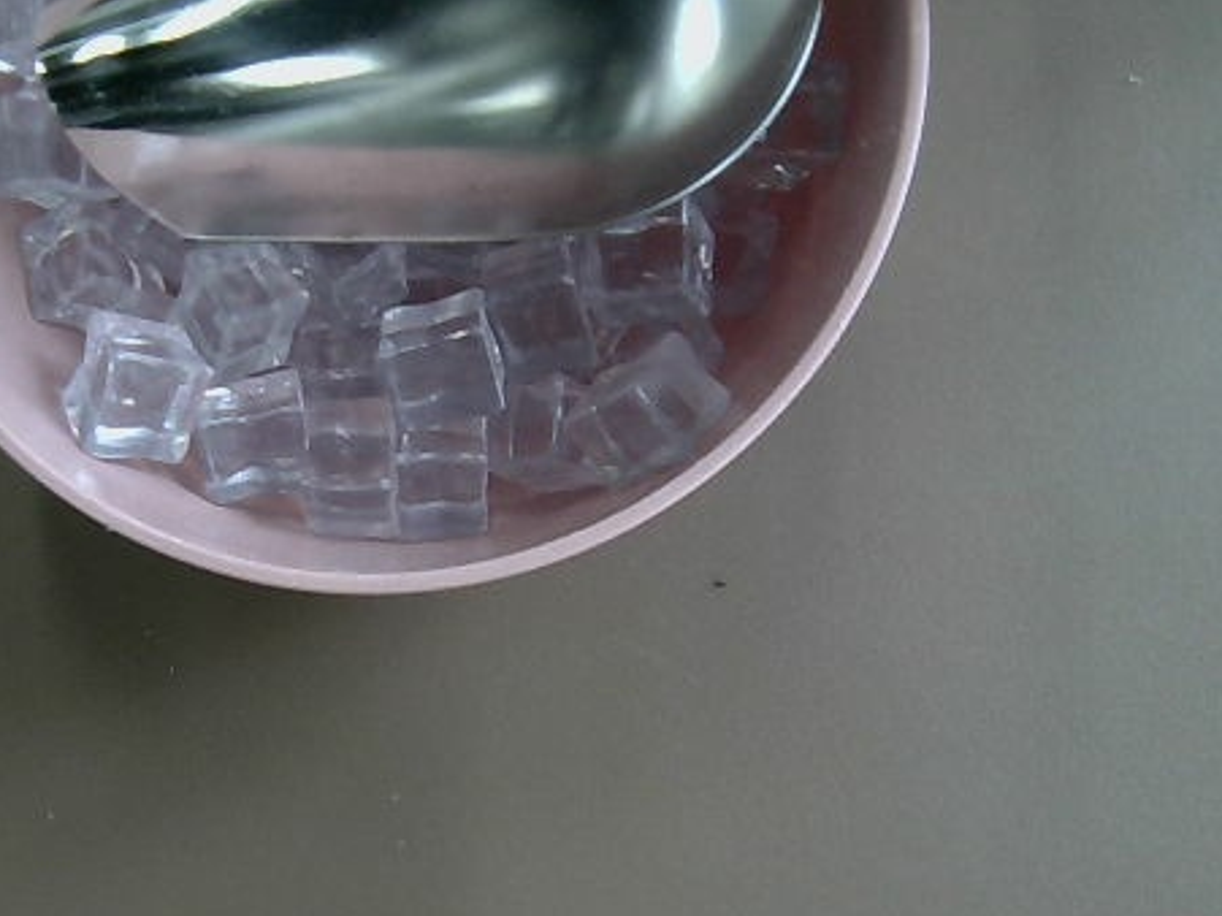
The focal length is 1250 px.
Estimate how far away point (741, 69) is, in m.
0.22
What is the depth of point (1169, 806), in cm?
30.9
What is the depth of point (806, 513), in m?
0.32
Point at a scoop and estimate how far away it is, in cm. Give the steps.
Pixel: (348, 117)
Edges: (63, 117), (770, 117)
Apparent size = 770 − 63 = 707 px
Actual size ≈ 13.5 cm
Distance from the camera = focal length × actual size ÷ apparent size = 1250 × 13.5 ÷ 707 = 23.9 cm
